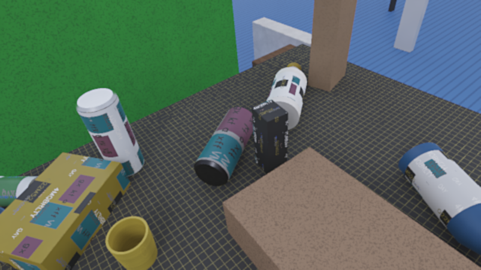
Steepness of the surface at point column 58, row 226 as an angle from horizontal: 0 degrees
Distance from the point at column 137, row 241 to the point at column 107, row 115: 16.4 centimeters
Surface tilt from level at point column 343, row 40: 90 degrees
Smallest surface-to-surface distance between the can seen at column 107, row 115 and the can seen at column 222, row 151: 9.6 centimeters
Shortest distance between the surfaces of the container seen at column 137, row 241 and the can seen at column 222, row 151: 10.1 centimeters
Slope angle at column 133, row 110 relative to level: 90 degrees
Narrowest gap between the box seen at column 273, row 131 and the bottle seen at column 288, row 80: 5.8 centimeters
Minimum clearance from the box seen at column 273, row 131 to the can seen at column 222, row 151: 1.8 centimeters
